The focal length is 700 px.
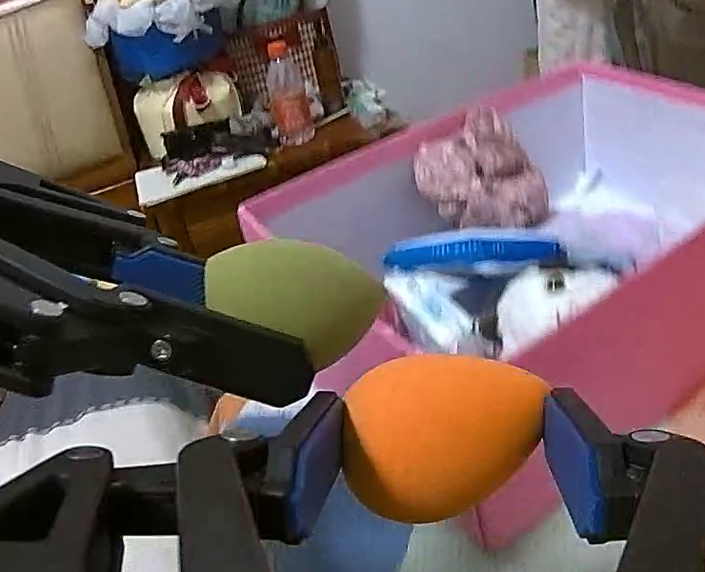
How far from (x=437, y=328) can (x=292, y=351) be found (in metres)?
0.213

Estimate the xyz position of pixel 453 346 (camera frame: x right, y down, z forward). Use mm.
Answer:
(51, 31, 361)

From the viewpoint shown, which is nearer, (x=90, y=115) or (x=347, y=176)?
(x=347, y=176)

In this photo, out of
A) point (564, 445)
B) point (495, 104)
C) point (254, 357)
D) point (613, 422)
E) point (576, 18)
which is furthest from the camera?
point (576, 18)

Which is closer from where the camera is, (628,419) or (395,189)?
(628,419)

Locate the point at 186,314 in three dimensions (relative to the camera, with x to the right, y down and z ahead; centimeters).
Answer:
(-3.8, 0.7, 16.1)

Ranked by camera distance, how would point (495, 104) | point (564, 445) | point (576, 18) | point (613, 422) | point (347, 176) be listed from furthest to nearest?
point (576, 18) → point (495, 104) → point (347, 176) → point (613, 422) → point (564, 445)

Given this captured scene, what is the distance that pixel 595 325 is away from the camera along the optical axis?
26.4cm

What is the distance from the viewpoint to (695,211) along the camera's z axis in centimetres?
44.6

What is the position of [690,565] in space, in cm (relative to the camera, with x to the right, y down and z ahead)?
(3.4, 2.9, 6.3)

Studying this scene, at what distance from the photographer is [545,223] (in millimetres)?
441

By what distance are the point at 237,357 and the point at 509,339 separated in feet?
0.664

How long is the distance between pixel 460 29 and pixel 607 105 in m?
1.101

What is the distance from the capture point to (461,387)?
14.2cm

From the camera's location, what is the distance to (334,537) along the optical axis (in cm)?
32.5

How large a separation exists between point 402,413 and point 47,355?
0.076 meters

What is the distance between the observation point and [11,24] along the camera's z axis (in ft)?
3.664

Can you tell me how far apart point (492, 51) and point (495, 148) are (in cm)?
121.2

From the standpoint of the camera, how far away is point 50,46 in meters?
1.129

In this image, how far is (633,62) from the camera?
1427 millimetres

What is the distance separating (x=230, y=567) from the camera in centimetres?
6.5

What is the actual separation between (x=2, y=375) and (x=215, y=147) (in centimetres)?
104.9

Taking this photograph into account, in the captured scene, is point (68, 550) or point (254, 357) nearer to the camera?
point (68, 550)
